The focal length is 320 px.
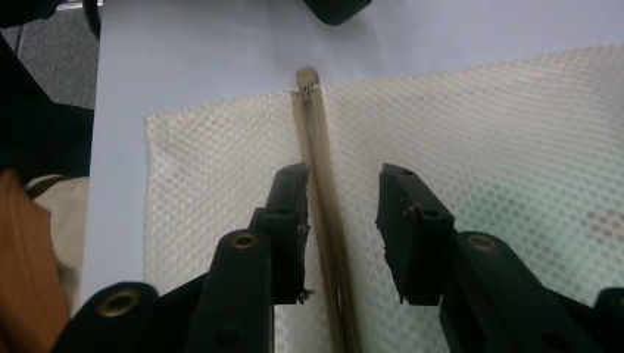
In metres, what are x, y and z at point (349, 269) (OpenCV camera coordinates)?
(0.016, 0.039, 0.134)

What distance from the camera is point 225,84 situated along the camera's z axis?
0.18m

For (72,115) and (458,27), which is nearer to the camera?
(458,27)

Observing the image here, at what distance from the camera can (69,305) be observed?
0.20 m

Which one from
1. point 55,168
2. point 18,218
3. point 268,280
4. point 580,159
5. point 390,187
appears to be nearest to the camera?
point 268,280

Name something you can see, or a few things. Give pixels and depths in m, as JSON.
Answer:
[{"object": "stop", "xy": [306, 78], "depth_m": 0.175}, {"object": "beige zipper", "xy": [317, 138], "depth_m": 0.158}]

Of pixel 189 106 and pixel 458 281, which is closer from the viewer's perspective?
pixel 458 281

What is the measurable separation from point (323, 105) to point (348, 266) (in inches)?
3.20

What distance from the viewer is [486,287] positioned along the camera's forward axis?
56mm

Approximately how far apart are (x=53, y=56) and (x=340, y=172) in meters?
1.45

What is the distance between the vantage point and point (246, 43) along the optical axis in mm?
186

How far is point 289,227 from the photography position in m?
0.08

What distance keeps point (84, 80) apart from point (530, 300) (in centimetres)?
138.9

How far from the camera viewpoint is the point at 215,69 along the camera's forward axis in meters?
0.18

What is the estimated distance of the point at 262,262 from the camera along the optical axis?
0.218 feet

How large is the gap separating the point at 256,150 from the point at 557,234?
0.446 feet

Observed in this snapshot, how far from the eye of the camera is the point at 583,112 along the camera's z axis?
15.2 centimetres

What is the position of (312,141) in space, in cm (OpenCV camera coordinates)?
(0.1, -1.7, 15.7)
